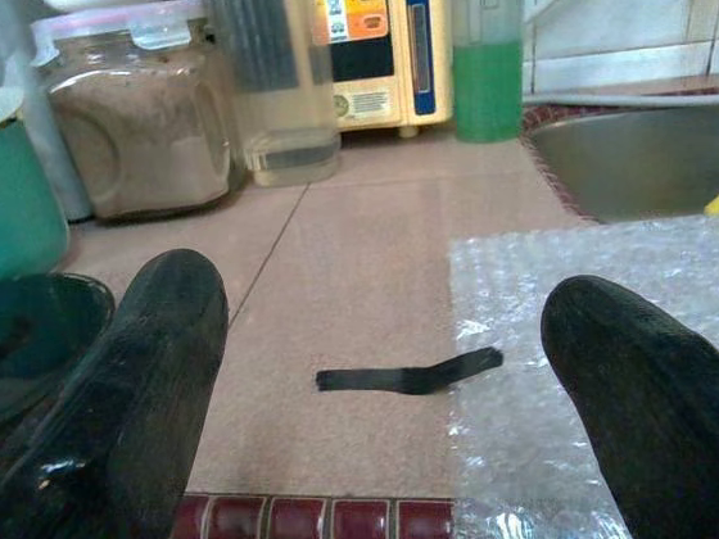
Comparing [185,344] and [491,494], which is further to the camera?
[491,494]

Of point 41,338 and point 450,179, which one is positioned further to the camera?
point 450,179

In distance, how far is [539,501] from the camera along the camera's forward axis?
14.5 cm

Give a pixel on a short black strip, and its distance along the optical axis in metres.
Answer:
[410, 377], 0.213 metres

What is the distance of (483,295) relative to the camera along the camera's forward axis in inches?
9.03

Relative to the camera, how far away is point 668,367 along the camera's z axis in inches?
2.78

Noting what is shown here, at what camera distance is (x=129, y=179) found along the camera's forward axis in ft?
1.292

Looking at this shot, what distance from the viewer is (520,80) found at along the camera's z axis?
47.0 centimetres

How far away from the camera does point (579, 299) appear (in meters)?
0.096

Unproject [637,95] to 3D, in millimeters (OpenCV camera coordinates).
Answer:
(309, -194, 572)

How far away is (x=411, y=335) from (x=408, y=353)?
0.045ft

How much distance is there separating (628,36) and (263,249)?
52.6cm

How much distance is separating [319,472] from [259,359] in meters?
0.074

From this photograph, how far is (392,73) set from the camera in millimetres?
466

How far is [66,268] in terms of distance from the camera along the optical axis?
0.358 m

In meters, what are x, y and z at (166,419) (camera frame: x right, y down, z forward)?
(-0.026, 0.020, 0.070)
